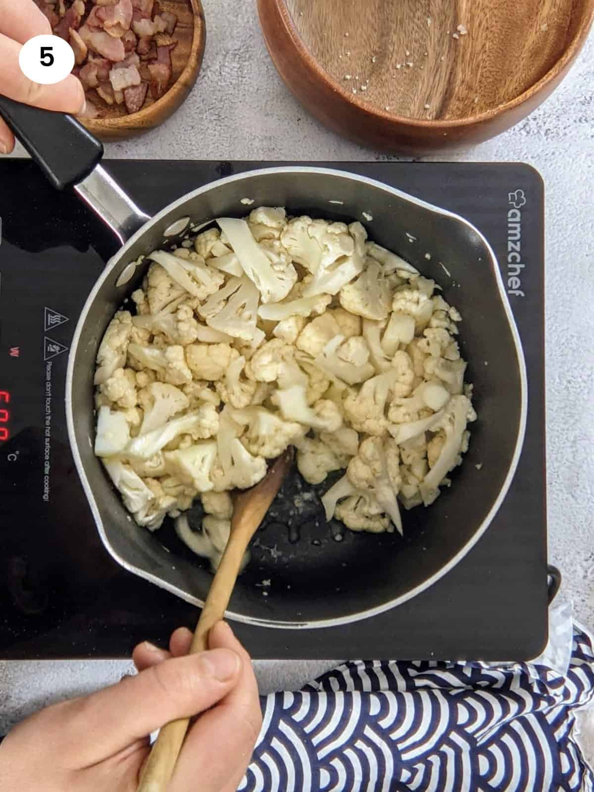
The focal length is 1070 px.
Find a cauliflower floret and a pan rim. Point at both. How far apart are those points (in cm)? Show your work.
Cauliflower floret: at (449, 445), depth ≈ 45.7 cm
Pan rim: at (496, 501), depth ≈ 43.2 cm
Gap across the image ≈ 2.6 cm
Depth gap = 45.7 - 43.2 = 2.5 cm
Total distance = √(gap across the image² + depth gap²) = √(2.6² + 2.5²) = 3.6 cm
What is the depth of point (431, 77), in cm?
47.6
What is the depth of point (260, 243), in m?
0.46
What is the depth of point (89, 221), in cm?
45.9
